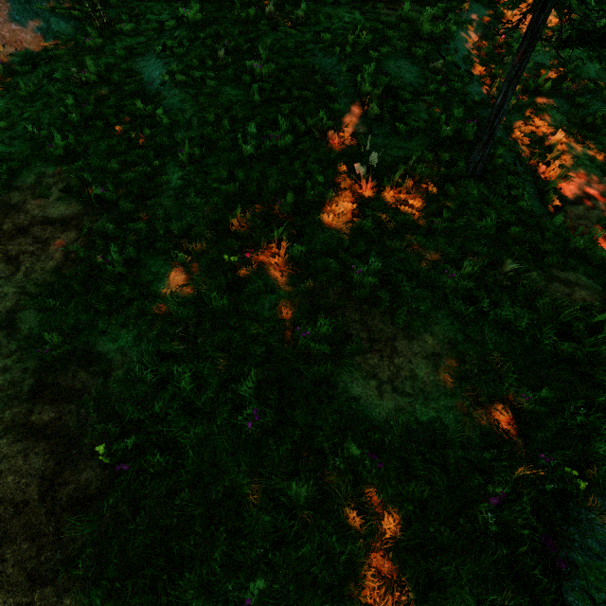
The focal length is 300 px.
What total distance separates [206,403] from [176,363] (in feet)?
1.97

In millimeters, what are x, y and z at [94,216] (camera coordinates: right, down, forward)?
(-3416, -1417, 4957)

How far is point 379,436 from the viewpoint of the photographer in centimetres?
306

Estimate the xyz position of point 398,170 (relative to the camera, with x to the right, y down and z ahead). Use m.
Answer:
(1.62, -2.24, 5.14)

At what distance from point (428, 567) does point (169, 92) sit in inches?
329

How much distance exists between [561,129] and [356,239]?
6.10 metres

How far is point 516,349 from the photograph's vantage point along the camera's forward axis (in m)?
3.46

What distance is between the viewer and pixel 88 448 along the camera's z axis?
3.22 metres

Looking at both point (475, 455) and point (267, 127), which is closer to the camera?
point (475, 455)

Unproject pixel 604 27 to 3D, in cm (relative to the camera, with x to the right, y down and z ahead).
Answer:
(363, -331, 364)

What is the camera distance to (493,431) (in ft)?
10.3

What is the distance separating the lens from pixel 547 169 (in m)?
6.05

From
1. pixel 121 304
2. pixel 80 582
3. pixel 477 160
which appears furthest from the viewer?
pixel 477 160

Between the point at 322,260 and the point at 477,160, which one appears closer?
the point at 322,260

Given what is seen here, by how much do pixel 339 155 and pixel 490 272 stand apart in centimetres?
332

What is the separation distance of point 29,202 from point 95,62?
4587 millimetres

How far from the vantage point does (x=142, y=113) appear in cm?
595

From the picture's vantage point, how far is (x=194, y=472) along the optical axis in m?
2.97

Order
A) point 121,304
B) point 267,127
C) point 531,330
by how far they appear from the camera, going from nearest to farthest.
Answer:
point 531,330 < point 121,304 < point 267,127

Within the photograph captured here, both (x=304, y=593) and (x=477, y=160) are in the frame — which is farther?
(x=477, y=160)

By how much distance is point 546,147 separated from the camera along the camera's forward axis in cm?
679

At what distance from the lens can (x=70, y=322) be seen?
3975 mm

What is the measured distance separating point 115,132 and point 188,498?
22.4 ft
